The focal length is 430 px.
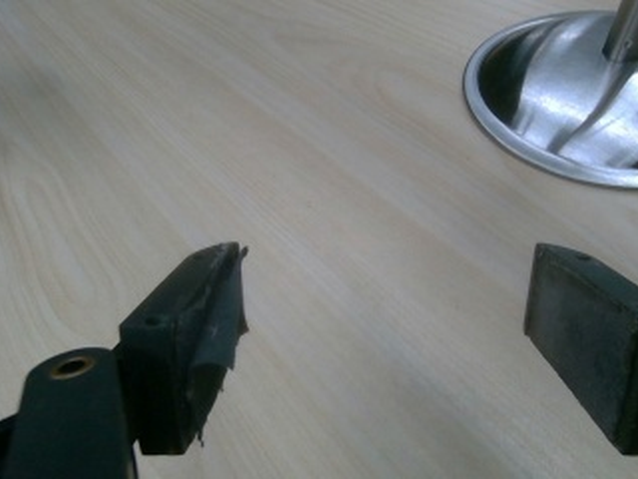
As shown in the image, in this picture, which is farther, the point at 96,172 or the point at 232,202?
the point at 96,172

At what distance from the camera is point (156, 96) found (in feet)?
0.907

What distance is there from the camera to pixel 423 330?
0.160m

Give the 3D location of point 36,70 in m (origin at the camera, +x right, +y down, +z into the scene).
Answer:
(-0.199, -0.120, 0.318)

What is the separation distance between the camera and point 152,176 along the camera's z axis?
0.769 feet

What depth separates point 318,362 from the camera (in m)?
0.161

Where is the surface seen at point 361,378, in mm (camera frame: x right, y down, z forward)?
(16, 50, 155)

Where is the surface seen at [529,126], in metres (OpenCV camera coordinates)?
(0.103, -0.055, 0.205)

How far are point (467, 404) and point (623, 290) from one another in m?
0.085

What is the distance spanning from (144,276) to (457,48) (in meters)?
0.216

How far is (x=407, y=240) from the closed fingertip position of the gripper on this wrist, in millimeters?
77

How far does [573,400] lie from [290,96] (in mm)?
206

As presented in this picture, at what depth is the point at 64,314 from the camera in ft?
0.633

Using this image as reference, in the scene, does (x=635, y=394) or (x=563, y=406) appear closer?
(x=635, y=394)

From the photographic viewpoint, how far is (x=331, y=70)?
10.36 inches

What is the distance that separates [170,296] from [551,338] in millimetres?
76

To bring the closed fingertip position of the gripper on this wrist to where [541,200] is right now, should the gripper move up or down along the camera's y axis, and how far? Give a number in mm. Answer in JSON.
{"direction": "up", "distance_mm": 24}

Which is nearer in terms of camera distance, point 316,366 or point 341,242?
point 316,366

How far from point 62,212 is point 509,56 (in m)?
0.252

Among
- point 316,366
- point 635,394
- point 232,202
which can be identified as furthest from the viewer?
point 232,202

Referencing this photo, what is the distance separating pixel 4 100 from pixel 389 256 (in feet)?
0.937

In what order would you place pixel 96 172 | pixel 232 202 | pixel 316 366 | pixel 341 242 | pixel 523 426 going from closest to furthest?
pixel 523 426, pixel 316 366, pixel 341 242, pixel 232 202, pixel 96 172

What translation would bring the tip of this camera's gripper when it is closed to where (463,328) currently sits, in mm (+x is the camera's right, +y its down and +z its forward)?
(38, 27, 47)

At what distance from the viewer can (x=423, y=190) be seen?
198mm

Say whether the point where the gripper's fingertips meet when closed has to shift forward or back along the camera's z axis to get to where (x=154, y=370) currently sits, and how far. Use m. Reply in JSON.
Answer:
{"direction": "back", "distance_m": 0.044}

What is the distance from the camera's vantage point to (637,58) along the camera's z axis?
0.195m

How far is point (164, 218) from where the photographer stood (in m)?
0.215
